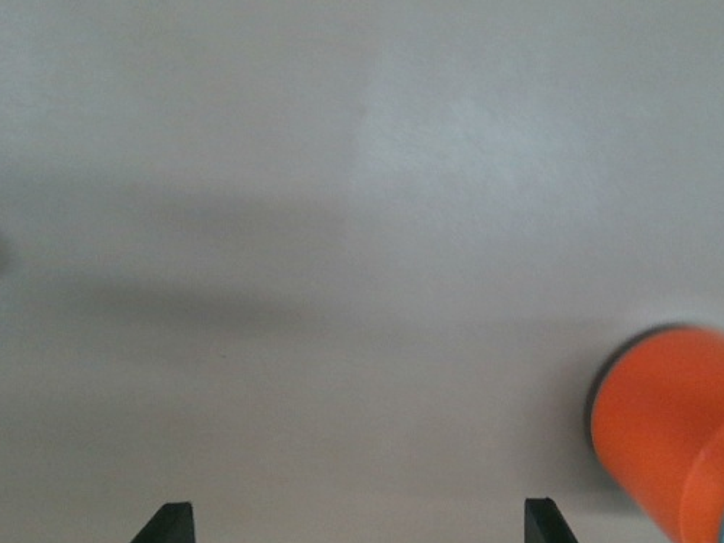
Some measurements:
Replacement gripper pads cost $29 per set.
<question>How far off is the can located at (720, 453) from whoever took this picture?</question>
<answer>0.364 m</answer>
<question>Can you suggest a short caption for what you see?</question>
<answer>Orange cylindrical object near gripper tips</answer>
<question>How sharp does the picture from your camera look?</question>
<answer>Soft and slightly blurry</answer>
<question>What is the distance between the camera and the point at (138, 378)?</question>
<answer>0.535 m</answer>
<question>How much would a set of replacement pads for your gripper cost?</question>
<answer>A set of replacement gripper pads costs $29.</answer>
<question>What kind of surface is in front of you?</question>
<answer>It is a plain, smooth, greyish surface with soft shadows and a faint sheen.</answer>
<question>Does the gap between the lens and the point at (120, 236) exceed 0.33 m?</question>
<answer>yes</answer>
